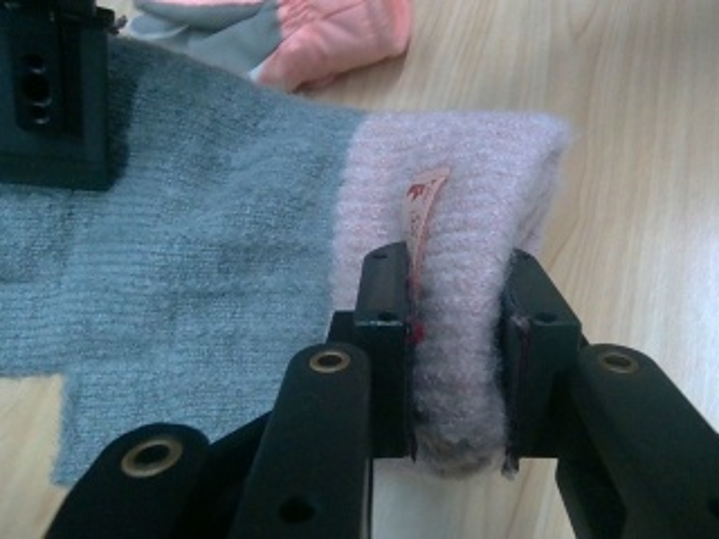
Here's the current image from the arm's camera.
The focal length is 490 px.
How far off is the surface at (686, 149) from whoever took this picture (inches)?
About 7.4in
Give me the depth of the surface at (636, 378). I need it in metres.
About 0.065m
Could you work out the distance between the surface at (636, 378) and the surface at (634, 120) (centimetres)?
About 18.0cm
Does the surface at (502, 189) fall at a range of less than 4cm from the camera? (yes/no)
No
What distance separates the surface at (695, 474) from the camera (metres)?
About 0.048m
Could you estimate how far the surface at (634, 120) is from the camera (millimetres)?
About 203mm
